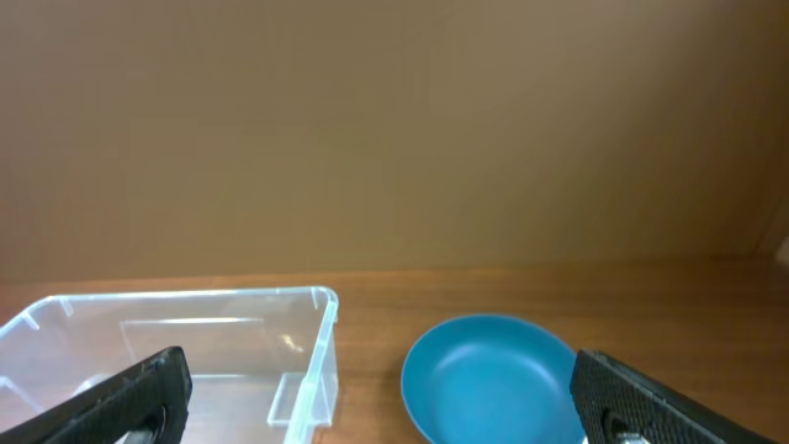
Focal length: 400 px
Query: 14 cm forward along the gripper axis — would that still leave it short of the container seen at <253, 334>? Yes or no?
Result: Yes
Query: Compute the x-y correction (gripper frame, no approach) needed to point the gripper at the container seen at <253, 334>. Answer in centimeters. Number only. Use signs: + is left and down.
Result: [17.2, 26.2]
